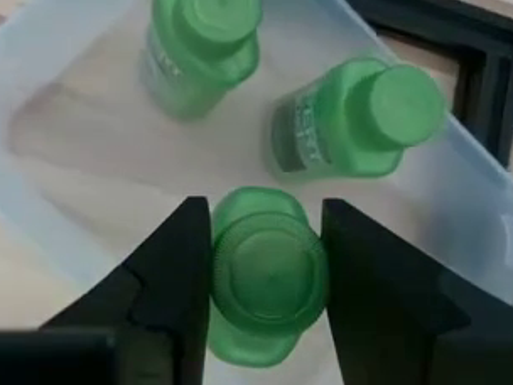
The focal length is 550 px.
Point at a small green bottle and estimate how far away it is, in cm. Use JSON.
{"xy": [367, 113], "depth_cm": 14.6}
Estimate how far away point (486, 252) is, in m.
0.20
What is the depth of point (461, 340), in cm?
5.6
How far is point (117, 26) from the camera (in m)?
0.23
